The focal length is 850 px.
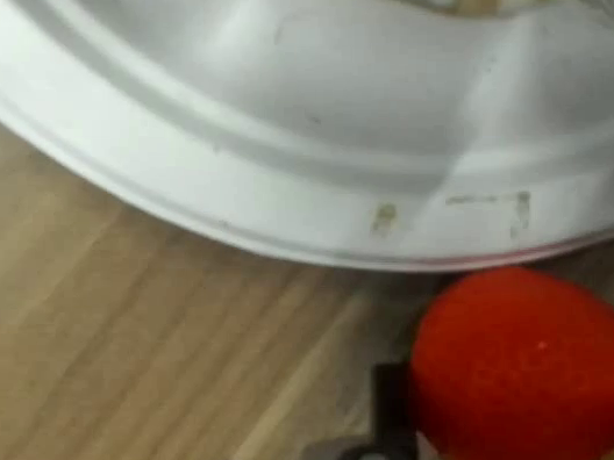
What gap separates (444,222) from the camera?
6.18 inches

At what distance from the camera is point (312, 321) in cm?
18.1

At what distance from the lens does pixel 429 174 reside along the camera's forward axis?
0.158 m

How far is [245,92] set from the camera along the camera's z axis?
0.517 ft

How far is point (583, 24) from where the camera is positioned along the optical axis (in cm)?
16.5

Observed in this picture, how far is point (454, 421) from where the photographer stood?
14.7cm

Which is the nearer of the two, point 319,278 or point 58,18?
point 58,18

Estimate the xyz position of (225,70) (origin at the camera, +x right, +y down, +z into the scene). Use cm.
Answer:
(-1.4, -2.9, 15.8)

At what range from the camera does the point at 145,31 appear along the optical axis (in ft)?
0.501

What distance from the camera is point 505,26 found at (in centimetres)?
16.6

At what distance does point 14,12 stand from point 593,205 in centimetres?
10.5

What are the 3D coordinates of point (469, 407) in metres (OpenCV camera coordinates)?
(0.028, 0.031, 0.145)

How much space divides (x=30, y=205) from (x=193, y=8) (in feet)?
0.158

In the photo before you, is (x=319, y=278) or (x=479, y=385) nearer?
(x=479, y=385)

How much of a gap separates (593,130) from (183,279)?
0.086 meters
